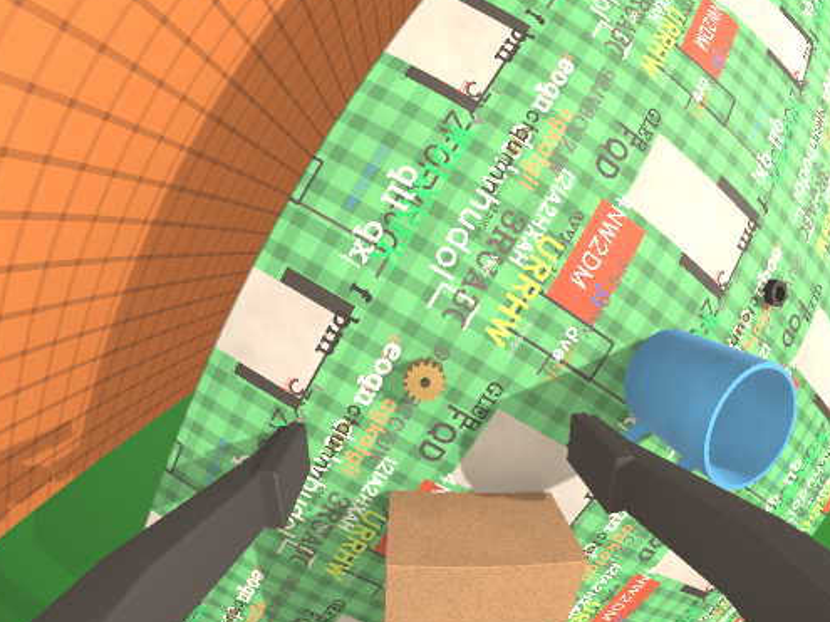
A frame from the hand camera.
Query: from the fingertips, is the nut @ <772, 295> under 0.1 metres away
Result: No
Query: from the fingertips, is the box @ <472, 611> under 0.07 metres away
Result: No
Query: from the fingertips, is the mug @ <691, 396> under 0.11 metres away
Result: No
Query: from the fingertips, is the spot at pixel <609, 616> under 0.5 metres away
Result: Yes
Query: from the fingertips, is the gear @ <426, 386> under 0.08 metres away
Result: No
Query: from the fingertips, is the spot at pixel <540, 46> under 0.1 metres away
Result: No
